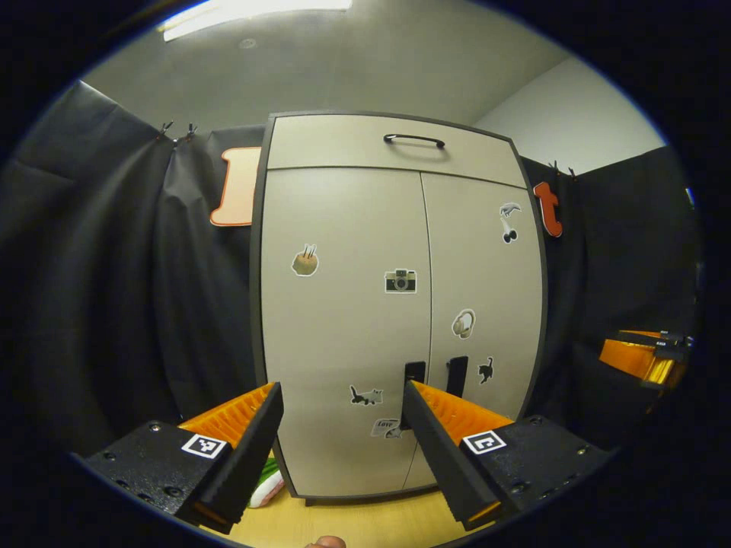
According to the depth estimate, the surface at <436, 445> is 7.6 centimetres from the camera.
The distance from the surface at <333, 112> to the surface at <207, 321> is 65.8 centimetres.
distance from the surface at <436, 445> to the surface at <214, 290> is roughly 67.0 centimetres
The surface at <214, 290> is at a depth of 57.4 centimetres.
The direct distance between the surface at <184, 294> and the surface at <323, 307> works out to 50.5 centimetres.
